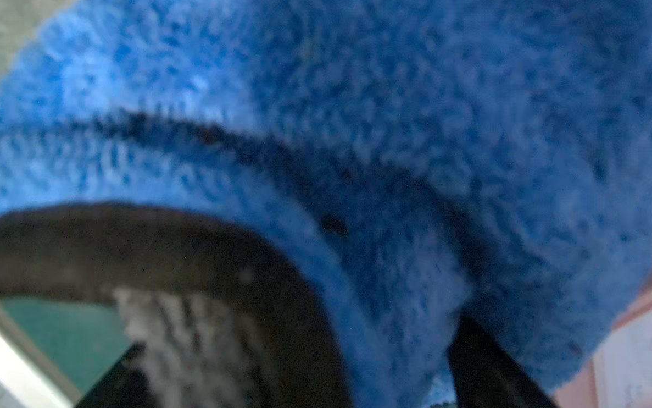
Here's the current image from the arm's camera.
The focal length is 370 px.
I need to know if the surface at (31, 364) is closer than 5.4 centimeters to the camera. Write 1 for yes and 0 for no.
0
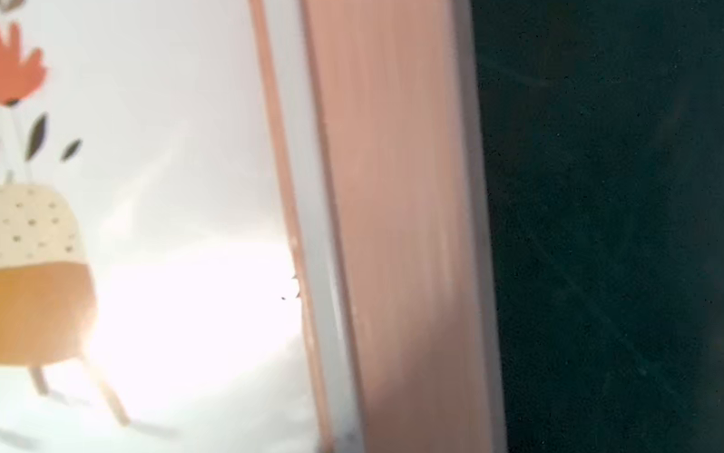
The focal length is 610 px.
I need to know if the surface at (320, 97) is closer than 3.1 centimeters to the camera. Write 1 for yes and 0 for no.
0
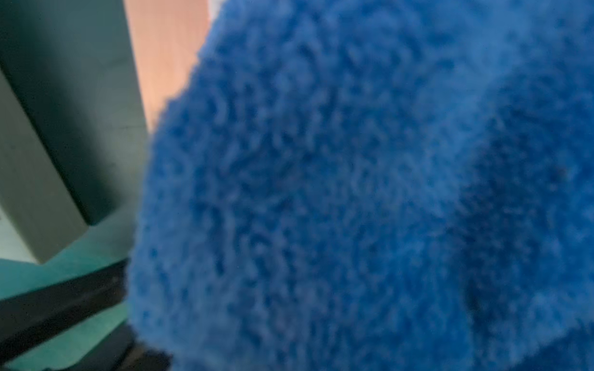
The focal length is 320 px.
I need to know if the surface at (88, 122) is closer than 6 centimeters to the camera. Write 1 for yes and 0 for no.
0
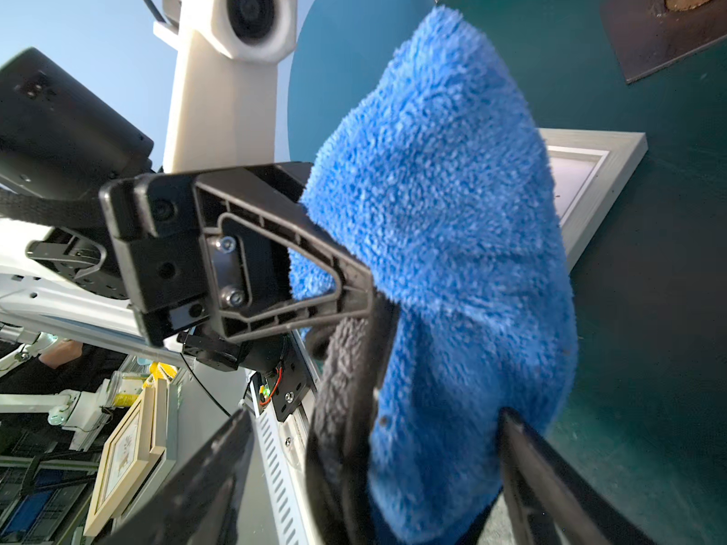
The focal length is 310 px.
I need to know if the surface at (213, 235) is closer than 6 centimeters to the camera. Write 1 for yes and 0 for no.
0
